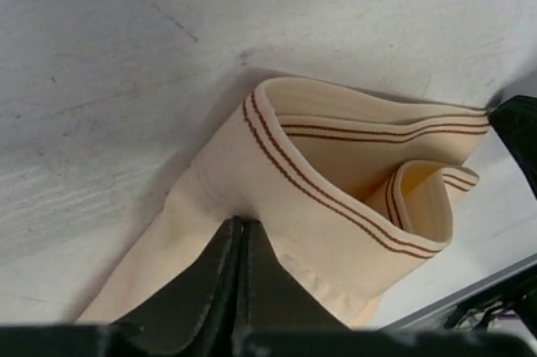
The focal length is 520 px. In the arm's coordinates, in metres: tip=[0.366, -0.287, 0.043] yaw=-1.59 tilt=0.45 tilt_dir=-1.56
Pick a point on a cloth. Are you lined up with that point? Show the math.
Cloth: at (352, 179)
Going straight down, the gripper lands at: (237, 211)
Gap right in the picture ≈ 0.048 m
Gap up in the picture ≈ -0.024 m (as if seen from straight overhead; perspective puts the point's pixel above the landing spot)
Picture right, in the arm's axes = (cos(yaw), sin(yaw)) = (cos(-1.59), sin(-1.59)) = (-0.019, -1.000)
Picture up, in the arm's axes = (-sin(yaw), cos(yaw)) = (1.000, -0.019)
Move = gap right · picture right + gap up · picture up = 0.048 · (-0.019, -1.000) + (-0.024) · (1.000, -0.019) = (-0.025, -0.048) m
Goal = tip + move = (0.366, -0.287) + (-0.025, -0.048) = (0.341, -0.335) m
Length of the move = √((-0.025)² + (-0.048)²) = 0.054 m
Lined up (within 0.02 m)? 0.054 ≥ 0.02, so no
